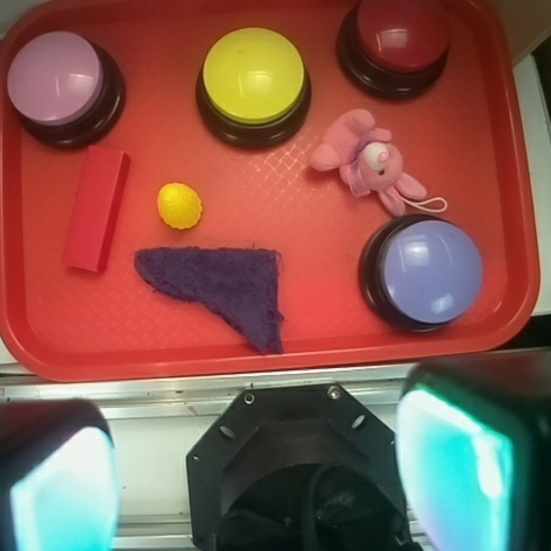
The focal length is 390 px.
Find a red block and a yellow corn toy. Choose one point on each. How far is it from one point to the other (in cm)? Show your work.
Red block: pixel (97, 210), depth ≈ 28.8 cm
Yellow corn toy: pixel (178, 205), depth ≈ 28.0 cm
Difference across the image ≈ 6.4 cm
Depth difference = 28.8 - 28.0 = 0.8 cm
Straight-line distance = √(difference across the image² + depth difference²) = √(6.4² + 0.8²) = 6.4 cm
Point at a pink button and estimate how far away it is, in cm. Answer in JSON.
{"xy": [56, 80], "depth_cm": 27.2}
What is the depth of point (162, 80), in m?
0.305
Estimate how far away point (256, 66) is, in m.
0.272
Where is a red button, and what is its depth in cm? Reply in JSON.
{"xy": [396, 34], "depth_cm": 27.4}
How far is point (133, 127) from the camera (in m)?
0.303
